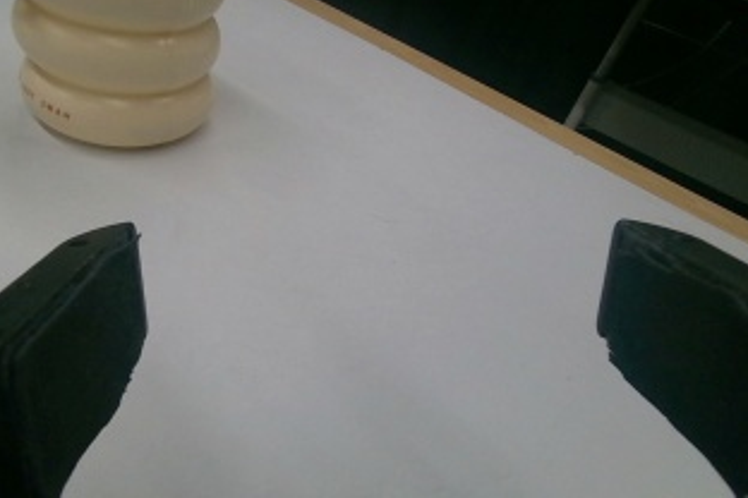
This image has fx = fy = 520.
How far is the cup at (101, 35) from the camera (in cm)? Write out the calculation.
Physical span ≈ 9.7 cm
Opposite edges: (15, 35), (219, 35)
Span in the image = 219 − 15 = 204 px
Depth = focal length × physical span ÷ span in the image = 520 × 9.7 ÷ 204 = 24.7 cm
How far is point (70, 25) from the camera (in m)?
0.237
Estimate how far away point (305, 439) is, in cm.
17.9
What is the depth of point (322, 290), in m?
0.235
